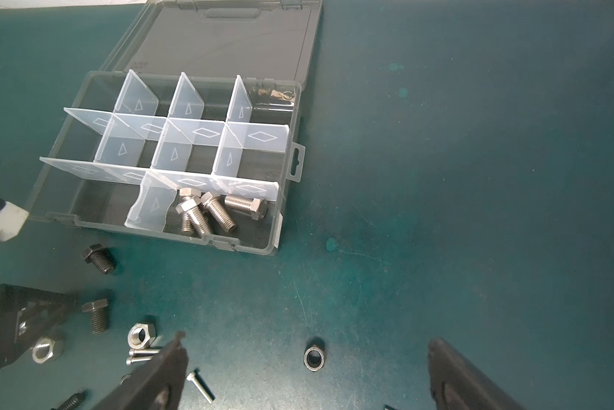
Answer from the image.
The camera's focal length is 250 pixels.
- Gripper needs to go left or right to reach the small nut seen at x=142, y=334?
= left
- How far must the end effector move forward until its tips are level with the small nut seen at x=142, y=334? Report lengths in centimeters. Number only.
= 13.1
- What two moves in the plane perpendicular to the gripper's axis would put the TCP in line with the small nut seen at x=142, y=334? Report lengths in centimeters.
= left by 18.3 / down by 15.3
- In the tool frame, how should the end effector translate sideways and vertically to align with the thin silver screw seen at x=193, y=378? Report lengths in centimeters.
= left by 11.7 / down by 17.9
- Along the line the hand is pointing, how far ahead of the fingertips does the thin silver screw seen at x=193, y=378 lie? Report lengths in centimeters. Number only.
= 10.0
